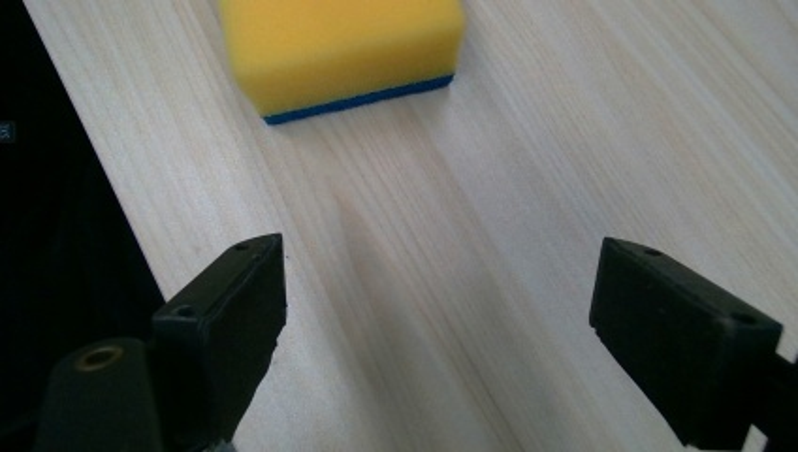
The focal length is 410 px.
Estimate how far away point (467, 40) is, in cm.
15.4
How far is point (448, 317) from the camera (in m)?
0.138
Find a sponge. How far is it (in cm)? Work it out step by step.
Location: (341, 51)
Edges: (230, 62), (456, 62)
Size in the image = 456 - 230 = 226 px
Physical size ~ 6.9 cm
Depth = focal length * physical size / size in the image = 410 * 6.9 / 226 = 12.5 cm
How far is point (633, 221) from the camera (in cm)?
14.4
